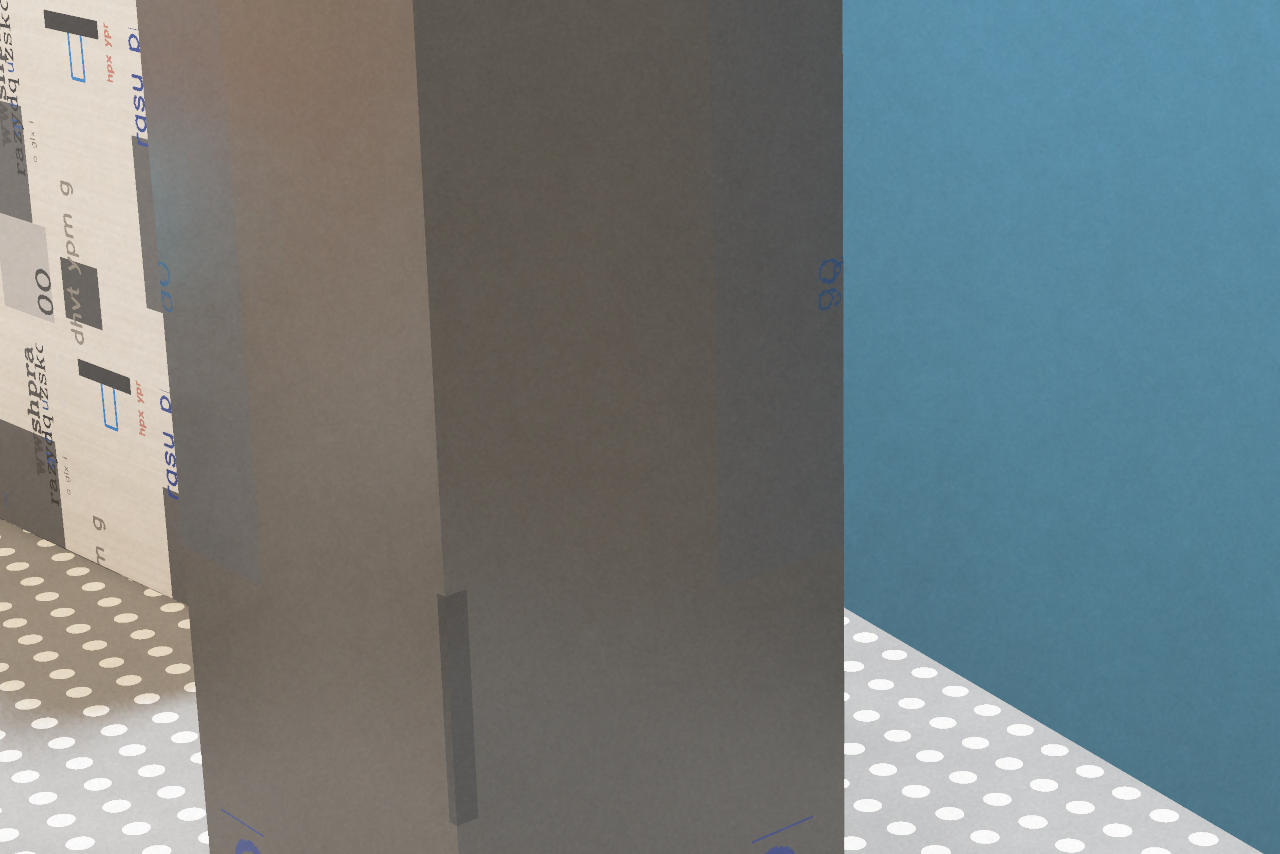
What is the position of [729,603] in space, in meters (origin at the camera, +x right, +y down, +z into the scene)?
(0.013, 0.025, 0.393)

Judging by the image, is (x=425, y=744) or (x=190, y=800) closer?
(x=425, y=744)

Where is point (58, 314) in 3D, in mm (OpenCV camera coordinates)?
(-128, -25, 602)

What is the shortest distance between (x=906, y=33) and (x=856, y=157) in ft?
0.160

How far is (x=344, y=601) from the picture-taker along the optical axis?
0.380m

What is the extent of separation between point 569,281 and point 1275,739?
39.4cm

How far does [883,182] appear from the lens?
811mm

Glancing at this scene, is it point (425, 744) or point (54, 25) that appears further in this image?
point (54, 25)

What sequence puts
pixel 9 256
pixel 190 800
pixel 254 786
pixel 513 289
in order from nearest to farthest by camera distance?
pixel 513 289
pixel 254 786
pixel 190 800
pixel 9 256

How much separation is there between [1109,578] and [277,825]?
0.386 m

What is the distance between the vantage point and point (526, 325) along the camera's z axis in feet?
1.172

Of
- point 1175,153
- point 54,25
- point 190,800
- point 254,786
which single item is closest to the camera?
point 254,786

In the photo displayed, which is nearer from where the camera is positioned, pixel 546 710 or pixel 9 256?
pixel 546 710

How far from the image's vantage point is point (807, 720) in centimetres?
41.0

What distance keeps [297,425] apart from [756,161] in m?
0.073

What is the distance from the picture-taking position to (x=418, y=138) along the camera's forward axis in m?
0.339

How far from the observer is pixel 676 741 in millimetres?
393

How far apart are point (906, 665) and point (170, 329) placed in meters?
0.206

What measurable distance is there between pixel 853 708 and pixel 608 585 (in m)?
0.167

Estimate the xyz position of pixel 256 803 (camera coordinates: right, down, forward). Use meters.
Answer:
(-0.058, 0.057, 0.414)

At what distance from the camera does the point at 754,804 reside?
40.7 centimetres

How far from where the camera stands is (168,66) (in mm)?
383

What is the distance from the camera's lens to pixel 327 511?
377 millimetres
